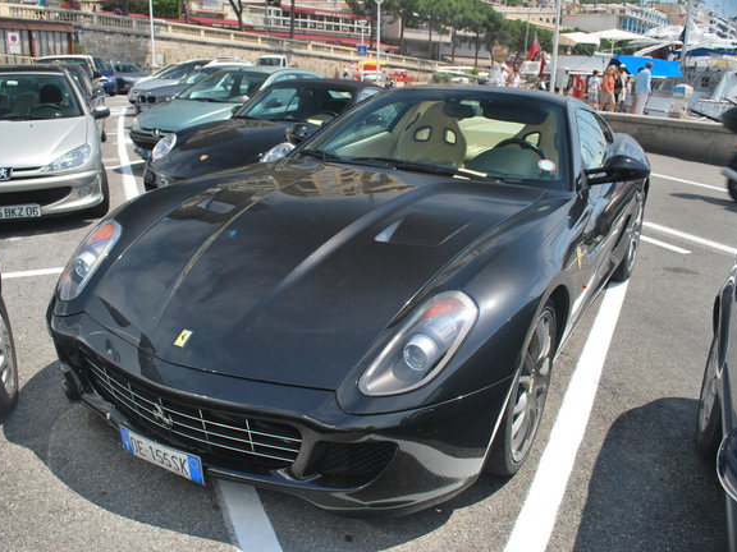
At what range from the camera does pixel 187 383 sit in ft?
6.93

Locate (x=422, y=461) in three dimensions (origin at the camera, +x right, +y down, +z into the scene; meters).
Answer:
(0.17, 0.59, 2.09)

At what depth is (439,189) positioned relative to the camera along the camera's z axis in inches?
129

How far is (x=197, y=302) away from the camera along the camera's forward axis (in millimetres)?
2382

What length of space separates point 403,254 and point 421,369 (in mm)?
617

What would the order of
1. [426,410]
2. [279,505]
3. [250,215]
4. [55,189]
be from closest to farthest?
1. [426,410]
2. [279,505]
3. [250,215]
4. [55,189]

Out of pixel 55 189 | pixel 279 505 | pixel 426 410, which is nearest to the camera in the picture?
pixel 426 410

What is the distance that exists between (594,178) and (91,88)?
1374 centimetres

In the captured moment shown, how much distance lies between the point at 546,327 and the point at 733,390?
0.75 meters

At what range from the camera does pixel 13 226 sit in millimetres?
6350

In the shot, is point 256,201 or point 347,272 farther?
point 256,201

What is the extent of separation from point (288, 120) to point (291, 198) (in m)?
4.74

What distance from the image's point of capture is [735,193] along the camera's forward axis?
9.05 m

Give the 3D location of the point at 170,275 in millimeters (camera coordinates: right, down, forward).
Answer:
(-770, -3, 2543)

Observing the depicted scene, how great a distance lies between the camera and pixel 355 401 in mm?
2031

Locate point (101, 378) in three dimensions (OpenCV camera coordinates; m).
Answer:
(-1.00, 0.39, 2.45)

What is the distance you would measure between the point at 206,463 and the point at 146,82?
17140mm

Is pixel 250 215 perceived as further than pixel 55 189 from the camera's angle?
No

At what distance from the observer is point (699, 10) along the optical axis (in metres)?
71.5

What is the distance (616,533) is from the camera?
2.38 metres

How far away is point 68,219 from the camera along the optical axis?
262 inches

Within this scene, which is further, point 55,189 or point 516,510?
point 55,189

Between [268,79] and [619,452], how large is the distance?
8.53 metres
